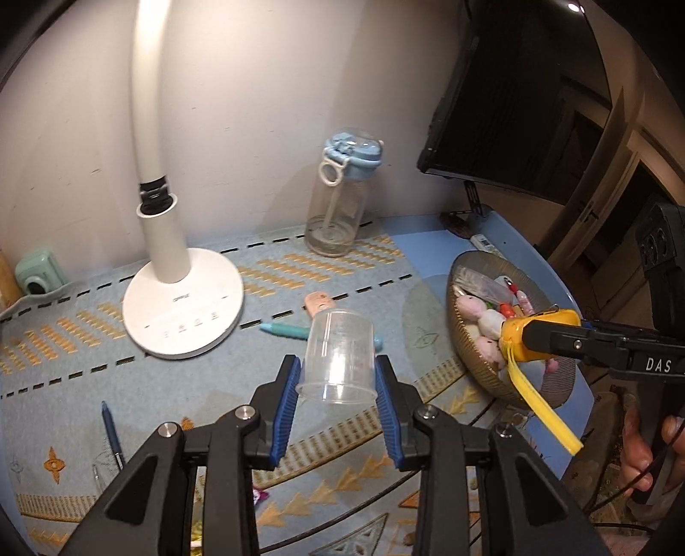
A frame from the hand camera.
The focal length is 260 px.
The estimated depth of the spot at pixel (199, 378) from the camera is 23.4cm.
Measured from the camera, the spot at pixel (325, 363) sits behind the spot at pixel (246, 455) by 4.5cm.
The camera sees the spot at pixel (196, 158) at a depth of 24.9cm.
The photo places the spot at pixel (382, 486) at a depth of 20.5cm.
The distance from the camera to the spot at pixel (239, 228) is 36.1cm.
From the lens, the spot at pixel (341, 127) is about 30.6cm away.
